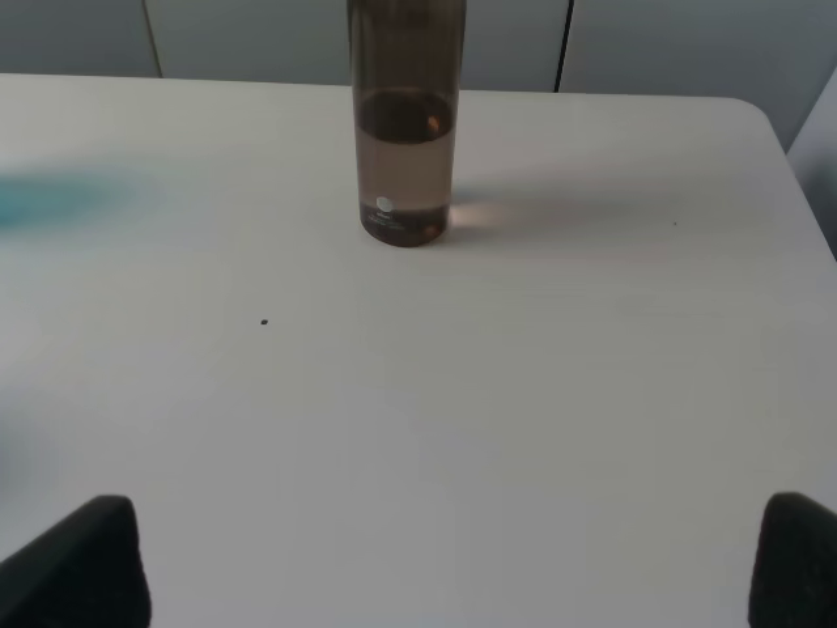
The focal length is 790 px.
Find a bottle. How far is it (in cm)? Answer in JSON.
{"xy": [407, 145], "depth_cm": 46.8}
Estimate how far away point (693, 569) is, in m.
0.363
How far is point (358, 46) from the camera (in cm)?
43.0
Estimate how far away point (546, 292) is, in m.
0.503
